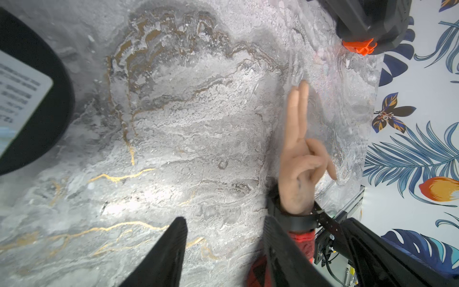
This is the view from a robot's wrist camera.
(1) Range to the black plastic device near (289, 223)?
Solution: approx. 23.3 cm
